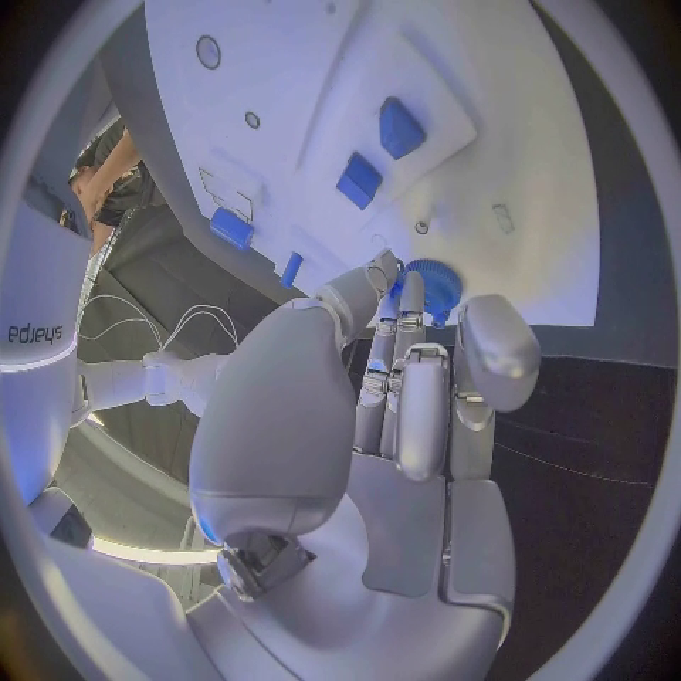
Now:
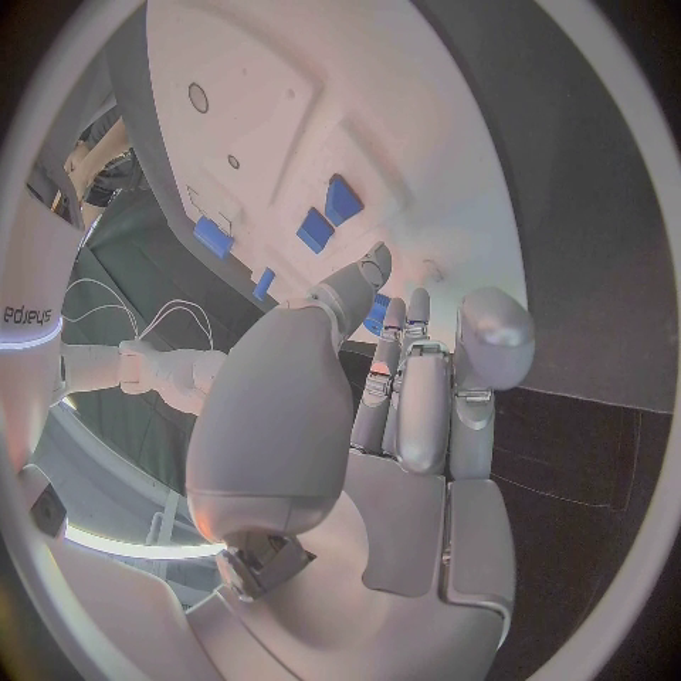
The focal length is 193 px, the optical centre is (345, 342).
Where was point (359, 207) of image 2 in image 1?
[420, 139]
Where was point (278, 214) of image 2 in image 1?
[308, 178]
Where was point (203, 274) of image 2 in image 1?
[224, 281]
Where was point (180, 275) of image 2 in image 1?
[202, 285]
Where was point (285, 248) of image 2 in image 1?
[316, 222]
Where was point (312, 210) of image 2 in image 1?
[355, 156]
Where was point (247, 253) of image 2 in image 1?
[269, 242]
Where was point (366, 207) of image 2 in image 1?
[429, 138]
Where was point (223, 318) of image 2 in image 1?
[247, 322]
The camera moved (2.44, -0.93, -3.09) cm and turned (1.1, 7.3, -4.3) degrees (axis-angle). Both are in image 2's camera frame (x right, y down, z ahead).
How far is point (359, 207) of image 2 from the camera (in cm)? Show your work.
Match in image 1: (420, 139)
Lens distortion: too large to triangulate
Depth by eye ≈ 10.7 cm
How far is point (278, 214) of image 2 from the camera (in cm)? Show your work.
Match in image 1: (308, 178)
Lens distortion: too large to triangulate
Depth by eye ≈ 16.1 cm
